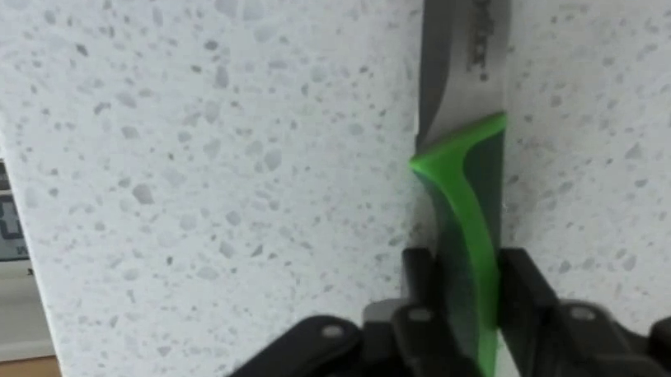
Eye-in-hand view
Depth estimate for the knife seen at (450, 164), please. 146 mm
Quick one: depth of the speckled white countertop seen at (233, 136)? 155 mm
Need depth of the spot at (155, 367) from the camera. 171 mm
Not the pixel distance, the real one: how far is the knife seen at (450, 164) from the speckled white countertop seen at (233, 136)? 55 mm
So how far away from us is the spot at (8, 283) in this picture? 308 mm
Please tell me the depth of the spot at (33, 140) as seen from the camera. 149 mm
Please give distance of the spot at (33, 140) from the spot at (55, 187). 12 mm
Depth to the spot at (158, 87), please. 149 mm
